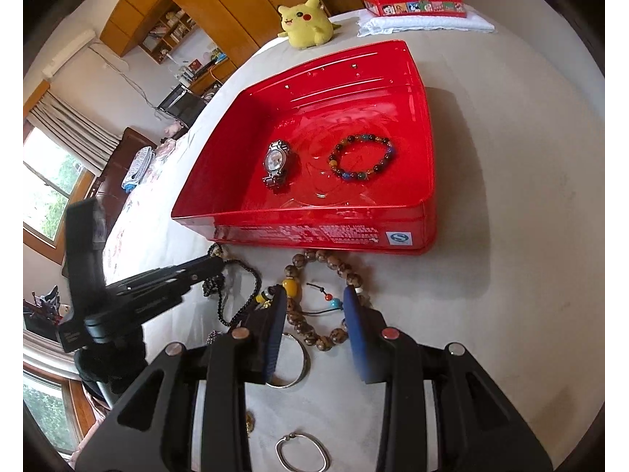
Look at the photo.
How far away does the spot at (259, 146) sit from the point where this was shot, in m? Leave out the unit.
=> 0.299
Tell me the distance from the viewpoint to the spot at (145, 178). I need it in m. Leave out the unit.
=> 1.623
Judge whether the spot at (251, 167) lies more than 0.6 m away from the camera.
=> no
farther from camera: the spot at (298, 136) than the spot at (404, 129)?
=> yes
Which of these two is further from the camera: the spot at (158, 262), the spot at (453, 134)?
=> spot at (158, 262)
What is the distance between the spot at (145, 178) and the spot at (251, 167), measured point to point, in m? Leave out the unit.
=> 2.090
